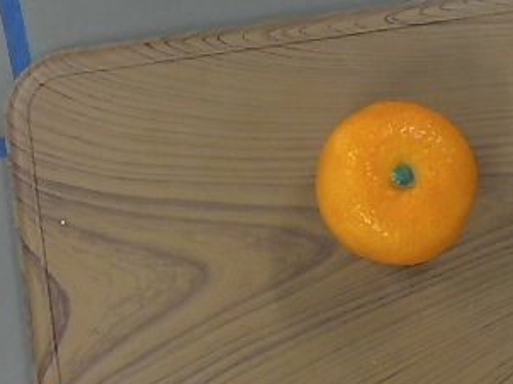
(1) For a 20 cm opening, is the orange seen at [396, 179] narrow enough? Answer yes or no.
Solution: yes
